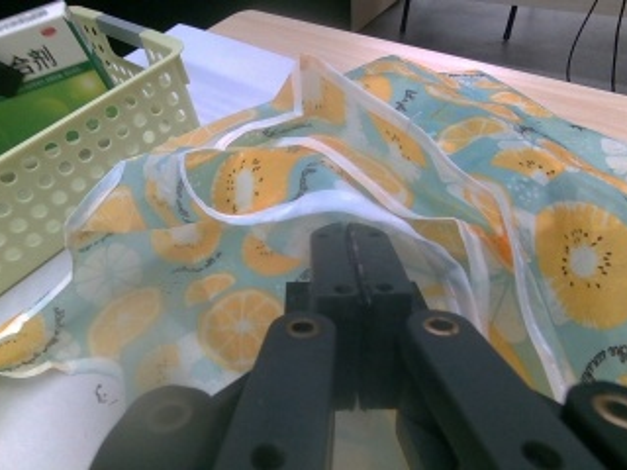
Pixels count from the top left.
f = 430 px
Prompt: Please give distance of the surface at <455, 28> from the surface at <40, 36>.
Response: 1717mm

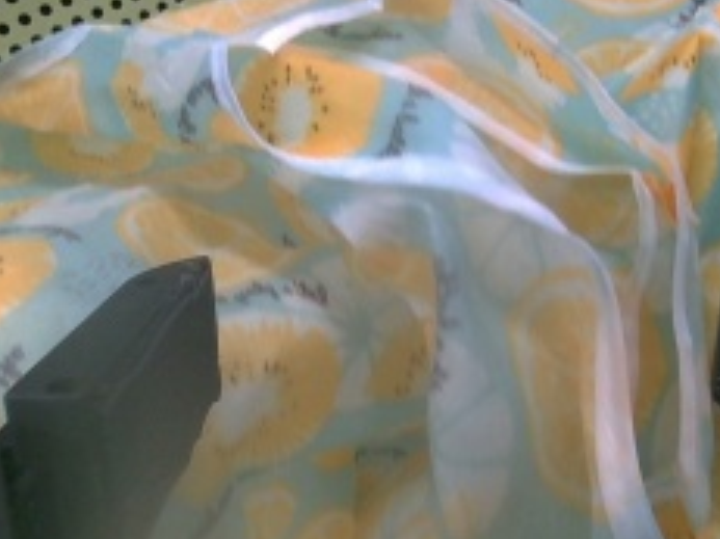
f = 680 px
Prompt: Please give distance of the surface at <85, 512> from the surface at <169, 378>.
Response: 18mm

